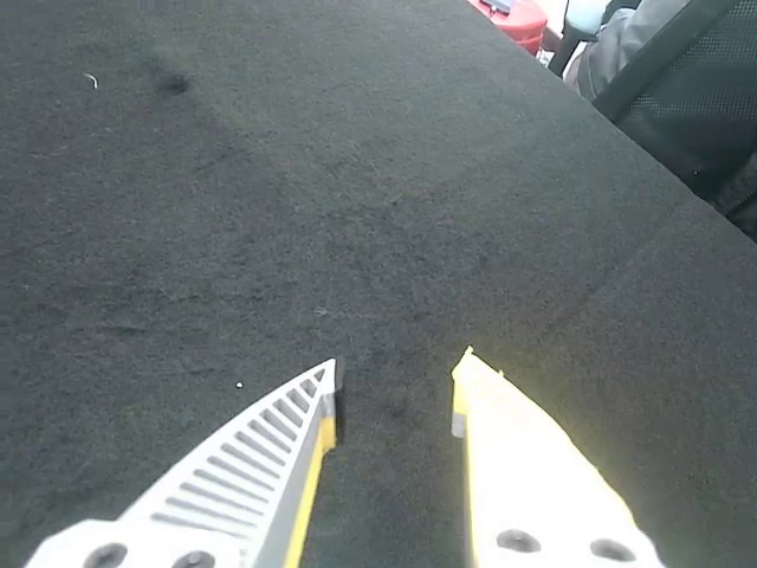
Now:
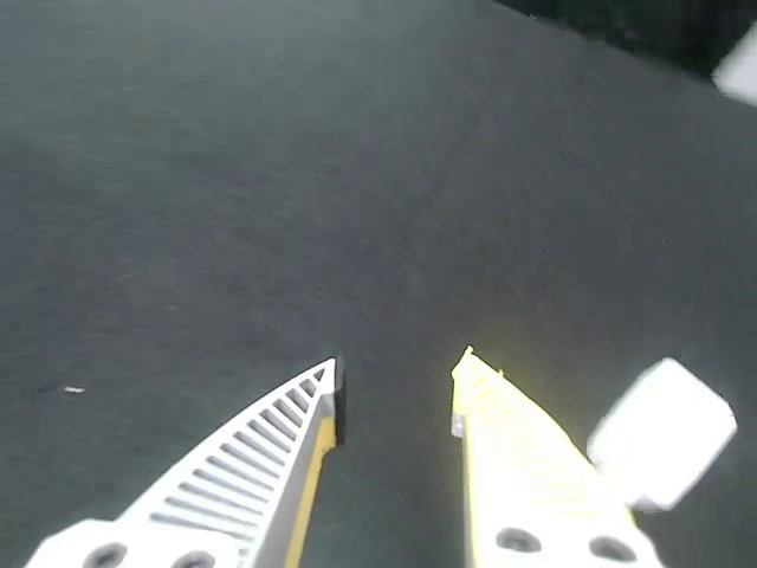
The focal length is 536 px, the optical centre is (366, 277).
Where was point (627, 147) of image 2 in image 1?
[753, 358]
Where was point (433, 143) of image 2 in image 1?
[581, 285]
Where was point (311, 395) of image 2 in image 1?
on the gripper
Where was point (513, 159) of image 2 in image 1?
[649, 328]
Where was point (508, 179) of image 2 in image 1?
[639, 344]
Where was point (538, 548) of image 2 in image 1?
on the gripper
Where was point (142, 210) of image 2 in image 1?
[324, 246]
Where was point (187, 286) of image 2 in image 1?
[341, 328]
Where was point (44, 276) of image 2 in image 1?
[232, 271]
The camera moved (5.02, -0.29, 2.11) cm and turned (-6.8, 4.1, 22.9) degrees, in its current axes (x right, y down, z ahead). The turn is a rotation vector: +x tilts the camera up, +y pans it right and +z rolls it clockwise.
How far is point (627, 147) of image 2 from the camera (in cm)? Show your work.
In image 1: (753, 358)
Lens distortion: small
Without the rotation = (753, 358) rotated by (6.8, -4.1, -22.9) degrees = (689, 151)
Shift in x = 689 - 627 = 62 px
Pixels from centre = 689 - 366 = 323 px
Depth = (focal length * move right - pixels from centre * move ahead) / shift = (536 * 5.02 - 323 * 2.11) / 62 = (2690.72 - 681.53) / 62 = 2009.19 / 62 = 32.4 cm
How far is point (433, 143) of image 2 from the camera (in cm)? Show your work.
In image 1: (581, 285)
Lens distortion: small
Without the rotation = (581, 285) rotated by (6.8, -4.1, -22.9) degrees = (515, 147)
Shift in x = 515 - 433 = 82 px
Pixels from centre = 515 - 366 = 149 px
Depth = (focal length * move right - pixels from centre * move ahead) / shift = (536 * 5.02 - 149 * 2.11) / 82 = (2690.72 - 314.39) / 82 = 2376.33 / 82 = 29.0 cm
